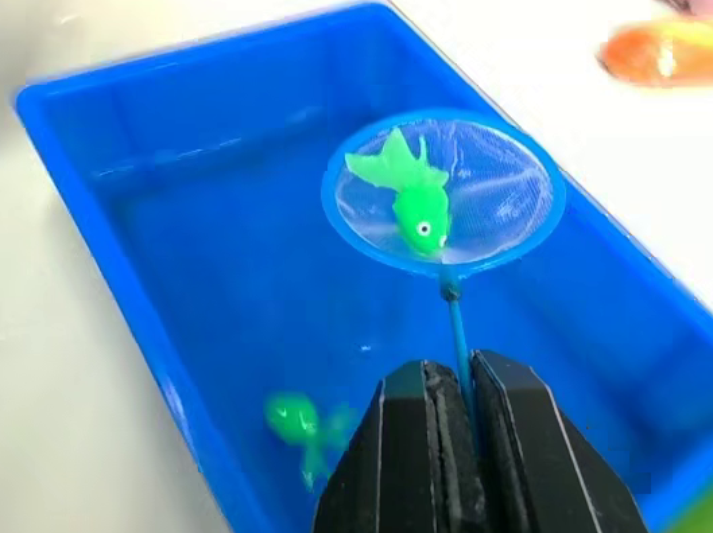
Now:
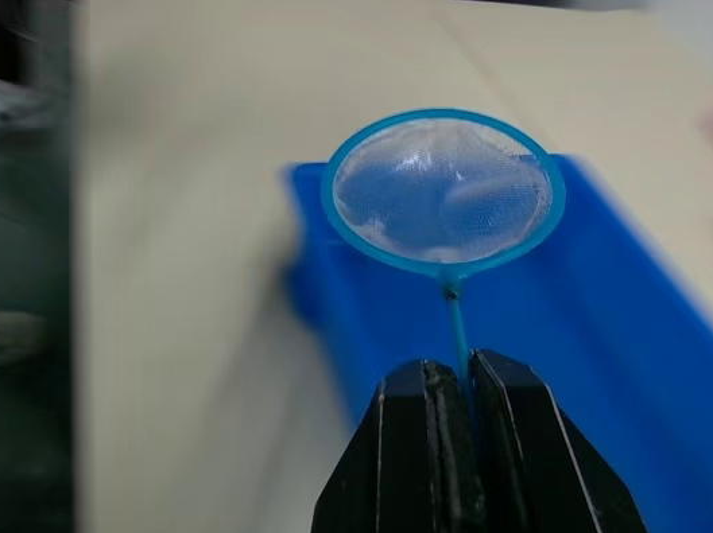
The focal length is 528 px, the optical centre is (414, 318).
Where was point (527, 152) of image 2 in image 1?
moved
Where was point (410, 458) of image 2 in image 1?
on the gripper
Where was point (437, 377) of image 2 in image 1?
on the gripper
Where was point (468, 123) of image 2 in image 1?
moved
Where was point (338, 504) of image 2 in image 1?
on the gripper
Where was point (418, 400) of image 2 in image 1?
on the gripper
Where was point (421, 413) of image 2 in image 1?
on the gripper
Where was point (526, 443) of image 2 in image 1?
on the gripper
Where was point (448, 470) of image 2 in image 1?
on the gripper
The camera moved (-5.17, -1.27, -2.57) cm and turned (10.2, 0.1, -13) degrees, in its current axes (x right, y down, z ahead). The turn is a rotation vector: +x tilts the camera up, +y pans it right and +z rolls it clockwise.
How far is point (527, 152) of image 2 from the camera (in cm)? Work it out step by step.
In image 1: it moved, so can't triangulate
Depth ≈ 17.1 cm
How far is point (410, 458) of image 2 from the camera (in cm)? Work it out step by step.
In image 1: it moves with the camera, so can't triangulate
Depth ≈ 6.4 cm
